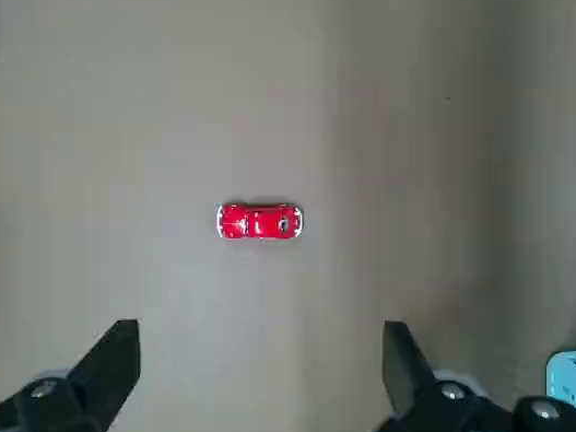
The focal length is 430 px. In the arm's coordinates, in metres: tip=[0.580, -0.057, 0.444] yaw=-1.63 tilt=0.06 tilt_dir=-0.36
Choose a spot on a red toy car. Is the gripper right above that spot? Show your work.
Red toy car: pixel (263, 222)
Spot straight below the gripper: (280, 205)
Gap right in the picture ≈ -0.022 m
Gap up in the picture ≈ -0.021 m
Picture right, in the arm's axes = (cos(yaw), sin(yaw)) = (cos(-1.63), sin(-1.63)) = (-0.059, -0.998)
Picture up, in the arm's axes = (-sin(yaw), cos(yaw)) = (0.998, -0.059)
Move = gap right × picture right + gap up × picture up = -0.022 × (-0.059, -0.998) + (-0.021) × (0.998, -0.059) = (-0.020, 0.023) m
Goal = tip + move = (0.580, -0.057) + (-0.020, 0.023) = (0.560, -0.034) m
Length of the move = √((-0.020)² + 0.023²) = 0.030 m
Lined up (within 0.02 m)? 0.030 ≥ 0.02, so no
